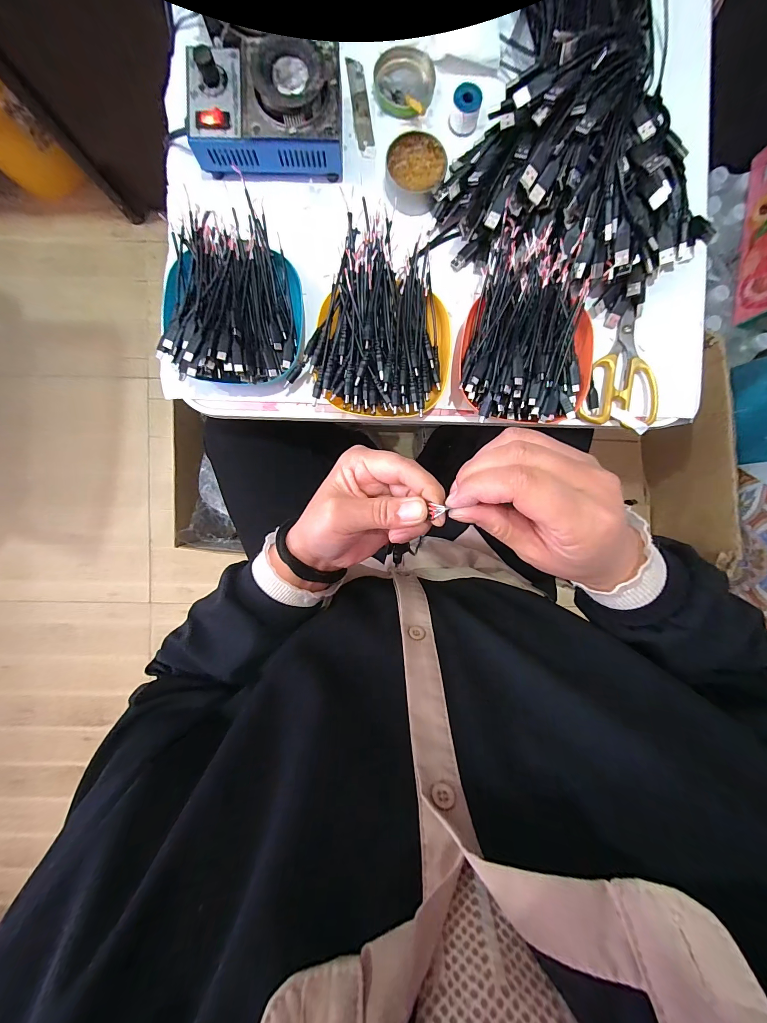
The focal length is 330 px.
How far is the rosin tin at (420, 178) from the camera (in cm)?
36.2
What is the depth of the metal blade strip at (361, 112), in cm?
36.9
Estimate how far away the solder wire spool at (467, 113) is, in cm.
36.0
